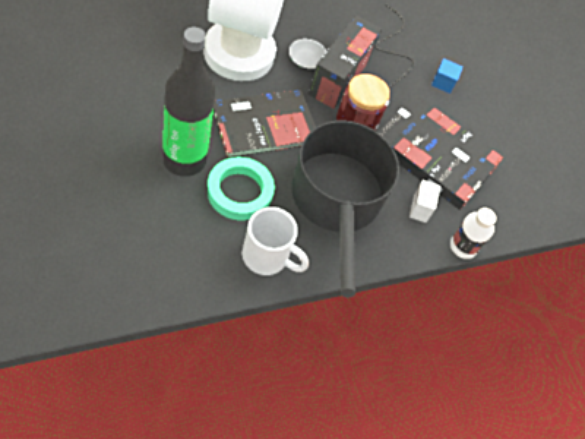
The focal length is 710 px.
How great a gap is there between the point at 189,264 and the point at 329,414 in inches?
27.66

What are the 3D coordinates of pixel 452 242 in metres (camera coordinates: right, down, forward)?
(0.278, 0.039, 1.225)

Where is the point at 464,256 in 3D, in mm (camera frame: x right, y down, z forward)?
(297, 64, 1221)

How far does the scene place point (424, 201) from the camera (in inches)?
47.75

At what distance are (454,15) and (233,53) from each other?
54.7 cm

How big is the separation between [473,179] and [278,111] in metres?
0.378

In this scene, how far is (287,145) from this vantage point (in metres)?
1.273

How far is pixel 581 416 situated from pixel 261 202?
1098mm

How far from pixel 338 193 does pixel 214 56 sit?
0.355 meters

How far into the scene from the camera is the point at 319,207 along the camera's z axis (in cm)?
116.1

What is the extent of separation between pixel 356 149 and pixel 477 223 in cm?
25.6

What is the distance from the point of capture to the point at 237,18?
1.224 metres

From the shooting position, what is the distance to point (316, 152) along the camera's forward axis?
1267 millimetres

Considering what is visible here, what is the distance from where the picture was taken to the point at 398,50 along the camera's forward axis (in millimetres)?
1459

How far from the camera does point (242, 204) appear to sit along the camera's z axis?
1175 millimetres

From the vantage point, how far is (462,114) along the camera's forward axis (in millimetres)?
1397

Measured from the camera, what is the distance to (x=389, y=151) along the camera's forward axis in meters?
1.205

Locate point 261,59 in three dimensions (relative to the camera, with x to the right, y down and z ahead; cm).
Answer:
(-6.0, -30.6, 133.2)
